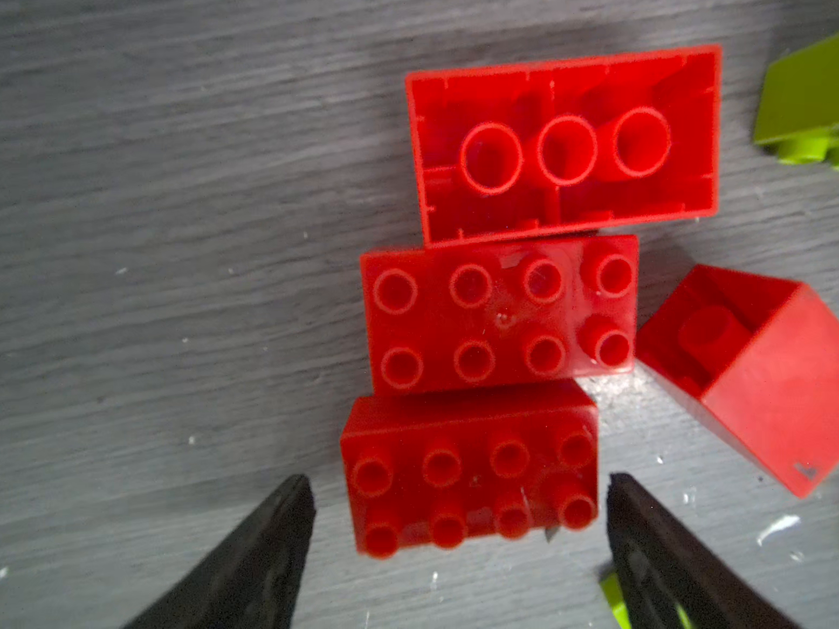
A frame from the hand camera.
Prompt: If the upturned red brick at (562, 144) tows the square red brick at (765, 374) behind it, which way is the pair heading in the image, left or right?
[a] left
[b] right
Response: a

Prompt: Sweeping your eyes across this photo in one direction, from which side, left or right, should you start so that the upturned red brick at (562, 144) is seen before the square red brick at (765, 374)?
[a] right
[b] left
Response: b

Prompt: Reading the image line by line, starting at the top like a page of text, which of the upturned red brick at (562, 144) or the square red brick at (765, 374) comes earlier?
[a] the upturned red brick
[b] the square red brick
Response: a

